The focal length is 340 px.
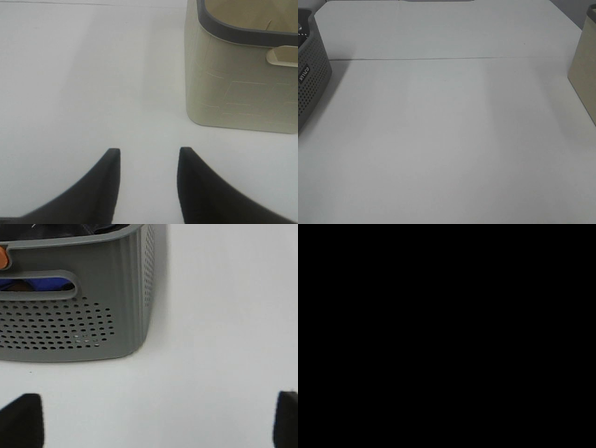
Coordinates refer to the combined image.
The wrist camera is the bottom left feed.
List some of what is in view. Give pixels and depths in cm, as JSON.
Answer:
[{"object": "grey perforated basket", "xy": [56, 323], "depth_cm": 38.0}]

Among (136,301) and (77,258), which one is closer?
(77,258)

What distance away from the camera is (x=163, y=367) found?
1.439ft

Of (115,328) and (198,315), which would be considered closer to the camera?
(115,328)

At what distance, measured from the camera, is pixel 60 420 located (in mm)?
398

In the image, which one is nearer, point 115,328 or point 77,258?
point 77,258

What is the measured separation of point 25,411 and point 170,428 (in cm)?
29.8

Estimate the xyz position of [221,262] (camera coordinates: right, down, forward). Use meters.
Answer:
(0.121, -0.122, 0.570)

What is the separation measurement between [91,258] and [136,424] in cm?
19.0

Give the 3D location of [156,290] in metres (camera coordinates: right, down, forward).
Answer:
(0.012, -0.071, 0.533)

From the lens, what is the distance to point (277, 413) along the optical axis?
0.389 feet

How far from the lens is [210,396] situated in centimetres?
40.9

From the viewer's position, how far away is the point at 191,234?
627mm

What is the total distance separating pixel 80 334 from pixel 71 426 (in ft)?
0.340

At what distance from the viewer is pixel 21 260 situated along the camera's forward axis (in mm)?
305

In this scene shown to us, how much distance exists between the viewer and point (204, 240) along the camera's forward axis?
61.3cm

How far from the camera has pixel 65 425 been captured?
1.295ft

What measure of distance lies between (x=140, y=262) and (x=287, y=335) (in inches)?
9.47
